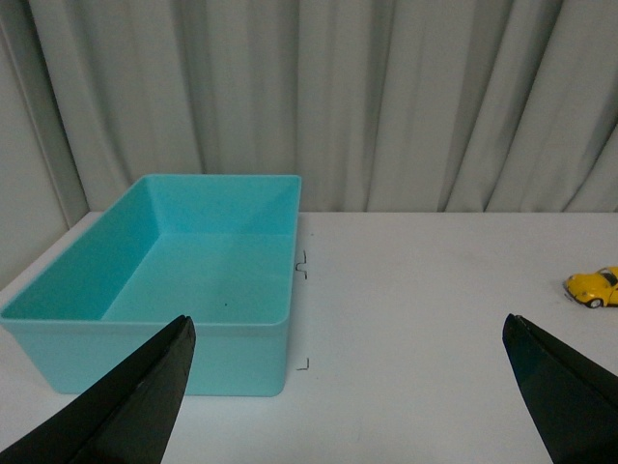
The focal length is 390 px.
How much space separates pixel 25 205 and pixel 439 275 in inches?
24.13

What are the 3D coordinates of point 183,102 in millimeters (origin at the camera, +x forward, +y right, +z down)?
(550, -179, -193)

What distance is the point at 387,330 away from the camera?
46.2 centimetres

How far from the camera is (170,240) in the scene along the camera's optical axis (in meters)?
0.626

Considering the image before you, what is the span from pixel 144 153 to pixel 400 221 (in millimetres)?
450

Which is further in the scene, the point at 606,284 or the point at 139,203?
the point at 139,203

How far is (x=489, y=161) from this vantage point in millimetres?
625

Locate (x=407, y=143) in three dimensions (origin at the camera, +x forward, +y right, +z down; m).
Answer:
(0.600, 0.153, -0.146)

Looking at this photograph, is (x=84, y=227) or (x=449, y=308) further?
(x=84, y=227)

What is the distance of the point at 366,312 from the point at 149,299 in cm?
28.0

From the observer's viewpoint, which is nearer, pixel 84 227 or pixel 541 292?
pixel 541 292

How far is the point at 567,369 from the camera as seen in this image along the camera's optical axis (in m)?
0.079

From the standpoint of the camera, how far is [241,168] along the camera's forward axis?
0.617m

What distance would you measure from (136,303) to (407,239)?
42.9cm

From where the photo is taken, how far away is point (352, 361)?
42.0 centimetres

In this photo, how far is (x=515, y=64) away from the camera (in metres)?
0.537

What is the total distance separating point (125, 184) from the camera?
0.633 meters

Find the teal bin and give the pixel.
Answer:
[236, 360]
